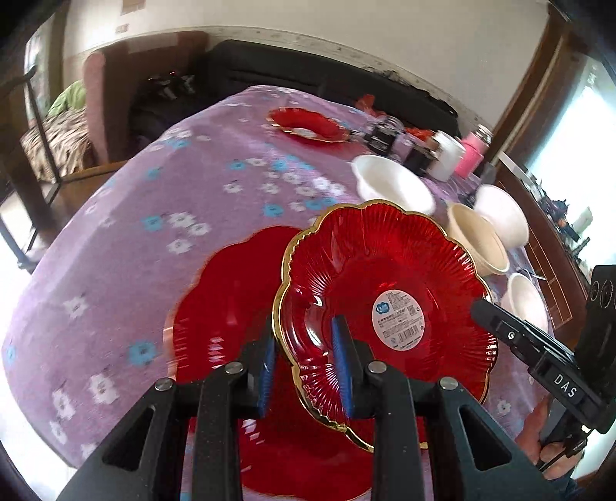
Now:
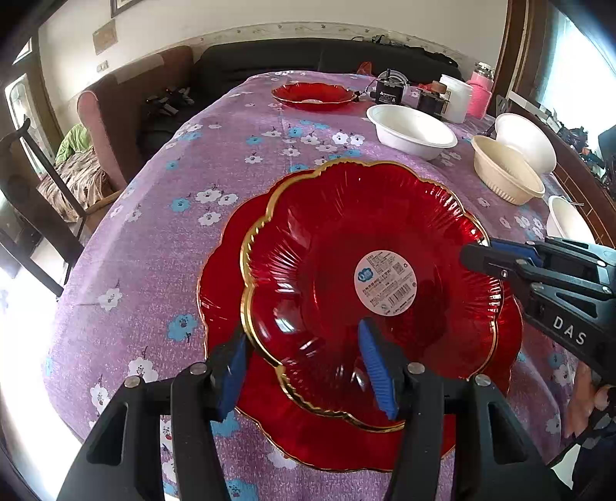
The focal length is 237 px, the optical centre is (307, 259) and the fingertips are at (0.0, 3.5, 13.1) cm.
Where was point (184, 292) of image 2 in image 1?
[148, 320]
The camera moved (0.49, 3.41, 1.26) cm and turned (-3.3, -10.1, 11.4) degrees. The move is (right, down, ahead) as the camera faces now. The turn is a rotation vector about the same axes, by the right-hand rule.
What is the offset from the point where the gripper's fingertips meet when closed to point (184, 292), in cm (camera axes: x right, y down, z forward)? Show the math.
In image 1: (148, 320)
Lens distortion: too large to triangulate
Depth by eye ≈ 15.7 cm
Right of the camera ≈ -9.0 cm
Down from the camera ≈ 2.4 cm
Offset = (right, down, depth) − fingertips = (-9.0, 2.4, 15.7) − (0.0, 3.5, 13.1) = (-9.0, -1.1, 2.6) cm
Would closing now pinch that exact spot? no
